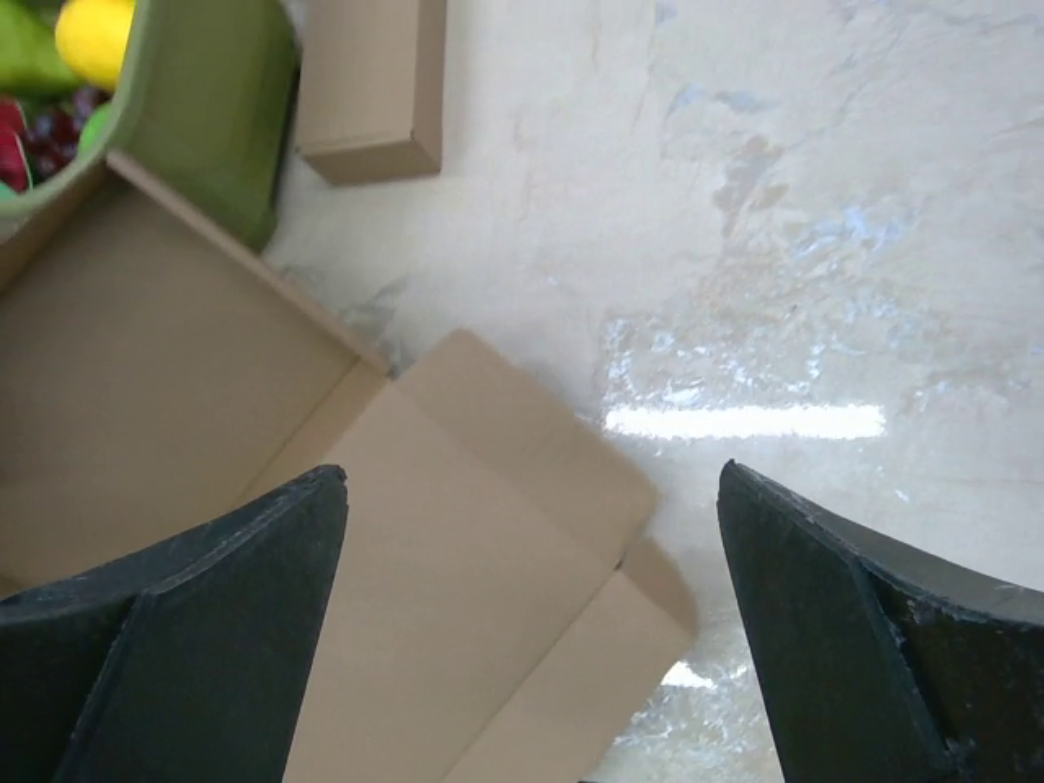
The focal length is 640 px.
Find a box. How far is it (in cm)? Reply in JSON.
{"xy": [376, 56], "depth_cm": 45.1}
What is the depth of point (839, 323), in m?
0.40
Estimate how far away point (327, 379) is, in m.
0.43
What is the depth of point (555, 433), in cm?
37.4
